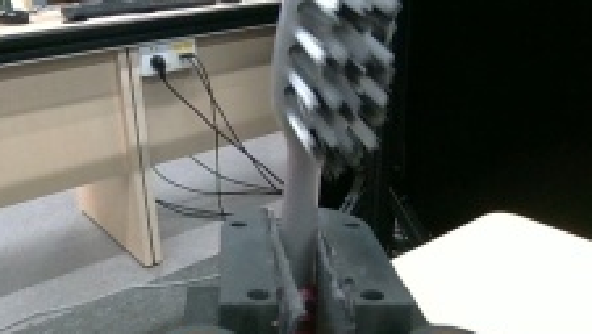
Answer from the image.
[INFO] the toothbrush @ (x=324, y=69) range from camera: 8 centimeters.
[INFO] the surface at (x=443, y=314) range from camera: 47 centimeters.
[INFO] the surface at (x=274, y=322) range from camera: 8 centimeters.
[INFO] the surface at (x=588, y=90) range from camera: 118 centimeters.
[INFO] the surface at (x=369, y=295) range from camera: 8 centimeters.
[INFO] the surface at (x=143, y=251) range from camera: 173 centimeters.
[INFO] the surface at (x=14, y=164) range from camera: 139 centimeters.
